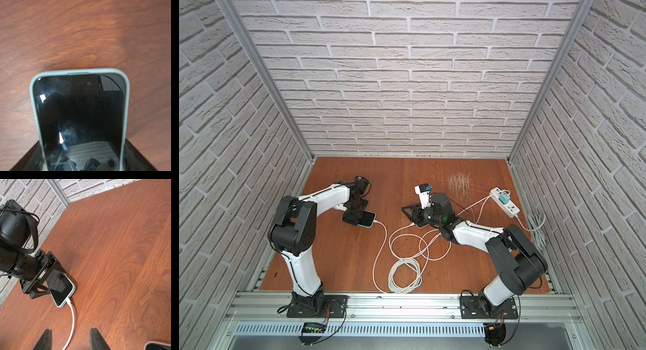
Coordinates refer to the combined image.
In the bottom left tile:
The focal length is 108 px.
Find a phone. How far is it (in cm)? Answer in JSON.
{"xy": [61, 292], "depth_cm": 31.1}
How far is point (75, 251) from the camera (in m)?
0.39
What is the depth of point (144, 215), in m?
0.28
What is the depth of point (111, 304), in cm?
22.0
